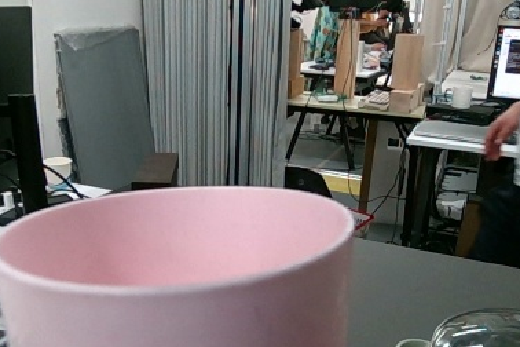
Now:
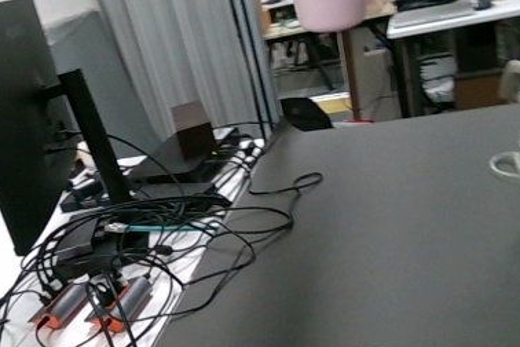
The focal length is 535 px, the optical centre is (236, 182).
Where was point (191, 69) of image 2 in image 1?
[208, 112]
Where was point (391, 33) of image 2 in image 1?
[410, 139]
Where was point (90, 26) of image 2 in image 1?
[123, 42]
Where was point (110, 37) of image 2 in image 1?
[141, 58]
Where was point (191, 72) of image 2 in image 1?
[207, 115]
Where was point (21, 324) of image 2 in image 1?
out of view
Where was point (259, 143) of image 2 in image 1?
hidden
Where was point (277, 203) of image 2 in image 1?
hidden
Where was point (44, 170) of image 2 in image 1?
out of view
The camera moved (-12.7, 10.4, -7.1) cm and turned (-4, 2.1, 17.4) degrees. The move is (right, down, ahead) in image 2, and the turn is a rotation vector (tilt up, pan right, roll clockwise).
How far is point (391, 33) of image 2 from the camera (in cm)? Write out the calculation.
Same point in image 1: (410, 139)
Lens distortion: small
Without the rotation = (410, 139) rotated by (4, -2.1, -17.4) degrees = (364, 55)
Shift in x = 364 - 391 = -27 px
Pixels from centre = 364 - 236 = 128 px
Depth = (focal length * move right - pixels from centre * move ahead) / shift = (535 * (-12.7) - 128 * (-7.1)) / (-27) = (-6794.5 - (-908.8)) / (-27) = -5885.7 / (-27) = 218.0 cm
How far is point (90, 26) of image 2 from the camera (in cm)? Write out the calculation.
Same point in image 1: (123, 42)
Lens distortion: small
Without the rotation = (123, 42) rotated by (4, -2.1, -17.4) degrees = (57, 45)
Shift in x = 57 - 90 = -33 px
Pixels from centre = 57 - 236 = -179 px
Depth = (focal length * move right - pixels from centre * move ahead) / shift = (535 * (-12.7) - (-179) * (-7.1)) / (-33) = (-6794.5 - 1270.9) / (-33) = -8065.4 / (-33) = 244.4 cm
